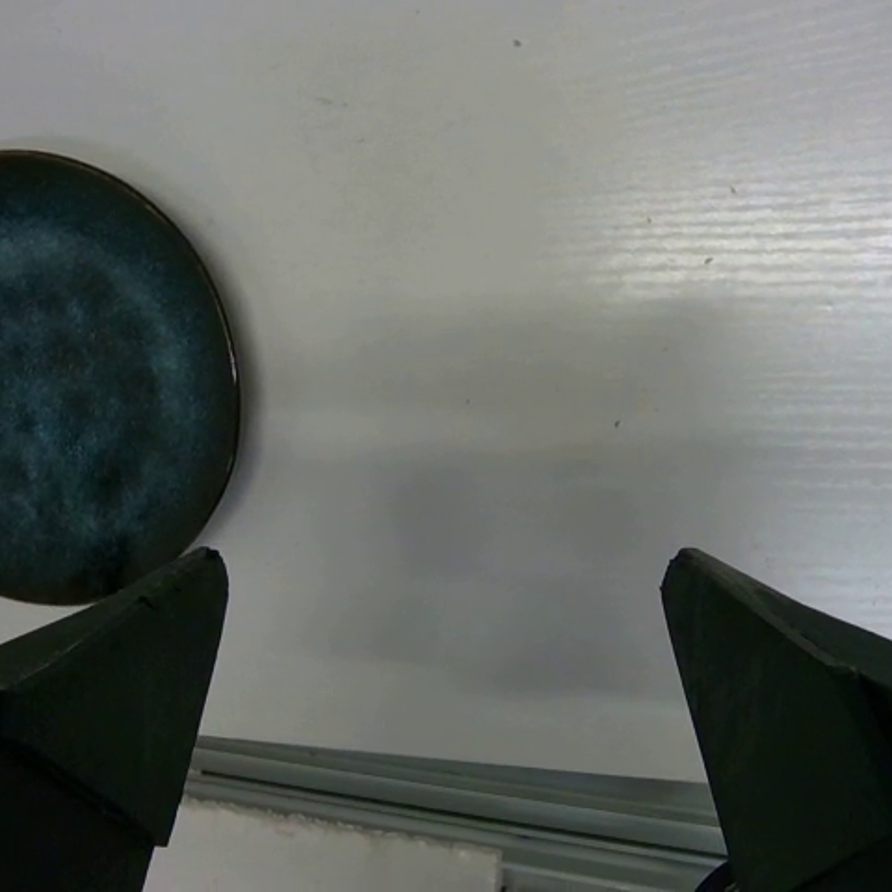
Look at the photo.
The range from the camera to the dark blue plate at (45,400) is 0.276 m.
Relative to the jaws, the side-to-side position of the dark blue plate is 0.153 m to the left.
